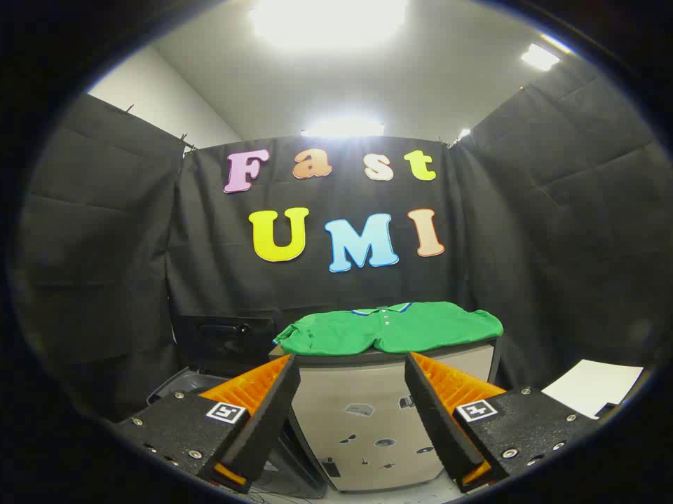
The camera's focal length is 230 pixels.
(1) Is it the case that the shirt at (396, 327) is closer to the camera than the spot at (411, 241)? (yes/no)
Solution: Yes
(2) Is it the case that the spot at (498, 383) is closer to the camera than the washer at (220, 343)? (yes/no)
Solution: No
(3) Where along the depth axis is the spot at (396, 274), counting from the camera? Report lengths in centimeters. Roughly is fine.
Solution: 112 cm
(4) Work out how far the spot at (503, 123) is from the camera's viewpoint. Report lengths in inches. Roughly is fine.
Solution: 29 in
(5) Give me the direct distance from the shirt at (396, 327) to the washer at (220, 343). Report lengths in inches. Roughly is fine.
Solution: 20 in
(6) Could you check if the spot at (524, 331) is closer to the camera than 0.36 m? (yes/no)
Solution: No
